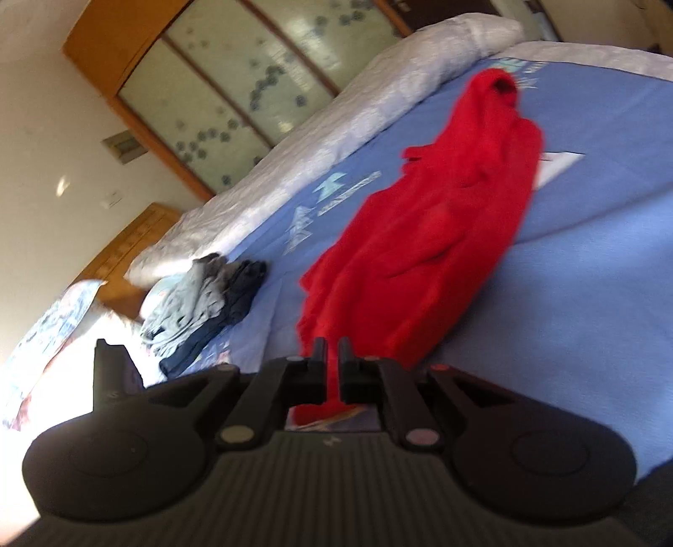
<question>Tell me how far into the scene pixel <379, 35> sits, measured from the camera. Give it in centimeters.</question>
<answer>Its depth is about 165.3 centimeters.</answer>
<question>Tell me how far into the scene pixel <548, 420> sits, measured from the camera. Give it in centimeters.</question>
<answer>Its depth is about 5.2 centimeters.</answer>
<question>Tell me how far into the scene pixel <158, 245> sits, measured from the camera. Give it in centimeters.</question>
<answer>Its depth is about 155.4 centimeters.</answer>
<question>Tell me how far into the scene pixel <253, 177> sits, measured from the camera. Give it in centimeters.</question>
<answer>Its depth is about 154.6 centimeters.</answer>
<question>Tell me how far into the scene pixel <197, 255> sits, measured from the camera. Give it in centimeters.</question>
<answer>Its depth is about 123.5 centimeters.</answer>
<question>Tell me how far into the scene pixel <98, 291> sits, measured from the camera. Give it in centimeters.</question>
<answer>Its depth is about 122.0 centimeters.</answer>
